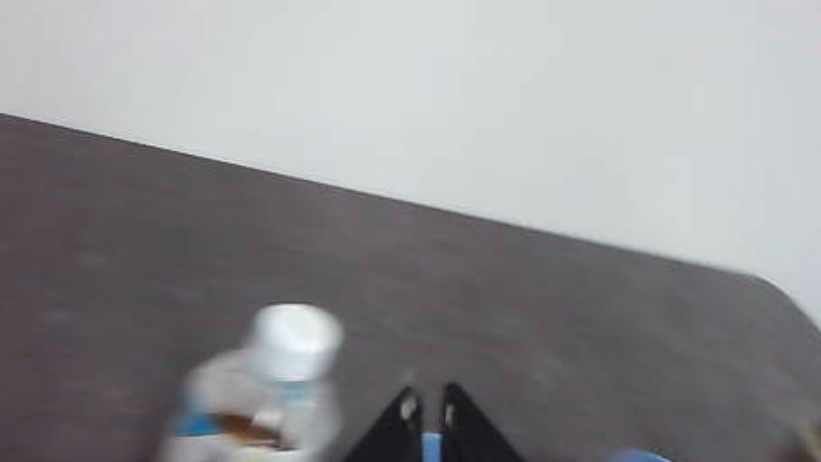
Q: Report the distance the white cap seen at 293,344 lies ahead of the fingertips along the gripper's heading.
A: The white cap seen at 293,344 lies ahead of the gripper tips, along the gripper axis, by 191 millimeters.
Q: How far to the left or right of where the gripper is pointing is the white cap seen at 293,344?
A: The off-center distance of the white cap seen at 293,344 from the gripper centerline is 58 millimeters left.
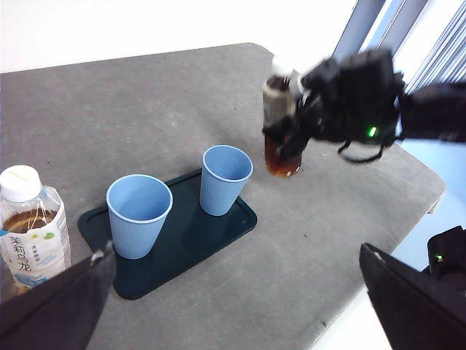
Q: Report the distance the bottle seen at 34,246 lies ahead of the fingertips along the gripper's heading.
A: The bottle seen at 34,246 lies ahead of the gripper tips, along the gripper axis, by 168 millimeters.
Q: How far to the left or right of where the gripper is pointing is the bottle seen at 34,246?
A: The off-center distance of the bottle seen at 34,246 from the gripper centerline is 196 millimeters left.
